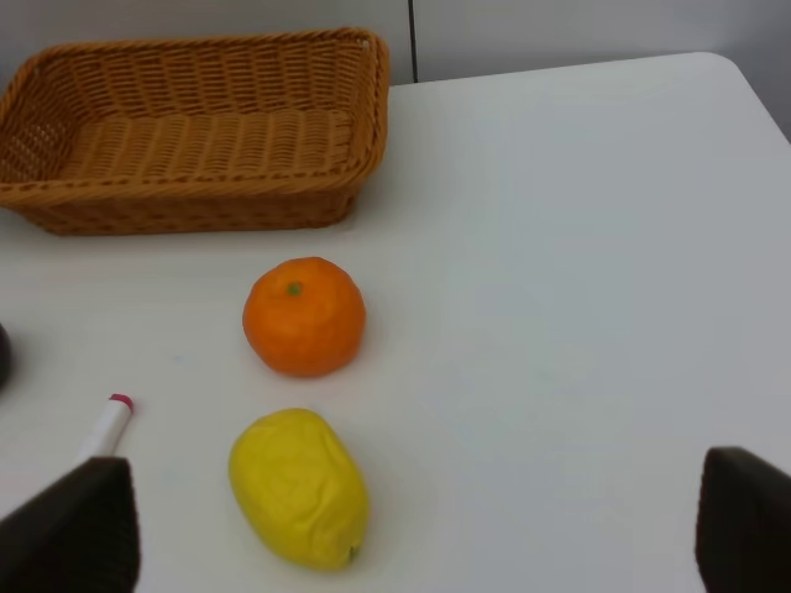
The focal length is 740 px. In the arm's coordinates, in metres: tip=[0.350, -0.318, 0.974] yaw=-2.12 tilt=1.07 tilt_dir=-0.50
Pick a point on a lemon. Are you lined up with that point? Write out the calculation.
Lemon: pixel (299, 488)
Going straight down, the gripper lands: below the image
Offset right in the image ≈ -0.064 m
Offset up in the image ≈ 0.098 m
Image right, in the arm's axes = (cos(yaw), sin(yaw)) = (cos(-2.12), sin(-2.12)) = (-0.522, -0.853)
Image up, in the arm's axes = (-sin(yaw), cos(yaw)) = (0.853, -0.522)
Move = offset right × image right + offset up × image up = -0.064 × (-0.522, -0.853) + 0.098 × (0.853, -0.522) = (0.117, 0.003) m
Goal = tip + move = (0.350, -0.318) + (0.117, 0.003) = (0.467, -0.315) m
Length of the move = √(0.117² + 0.003²) = 0.117 m
Lined up (within 0.02 m)? 0.117 ≥ 0.02, so no
